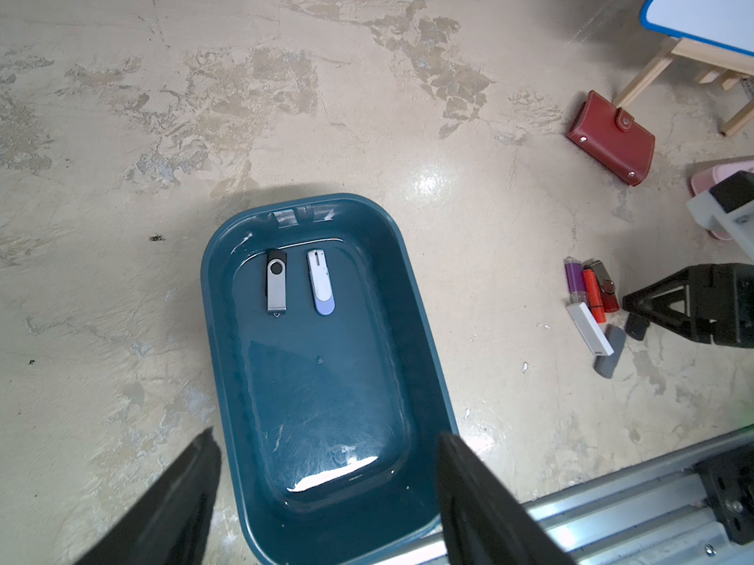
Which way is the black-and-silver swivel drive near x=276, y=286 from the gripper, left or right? left
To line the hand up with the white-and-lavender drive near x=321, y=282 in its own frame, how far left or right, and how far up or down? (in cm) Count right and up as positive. -1.2, -6.1
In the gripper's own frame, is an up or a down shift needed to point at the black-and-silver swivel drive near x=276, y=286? down
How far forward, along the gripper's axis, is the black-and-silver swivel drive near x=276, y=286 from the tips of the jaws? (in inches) 7.7
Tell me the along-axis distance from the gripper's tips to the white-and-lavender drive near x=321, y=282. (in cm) 20.3
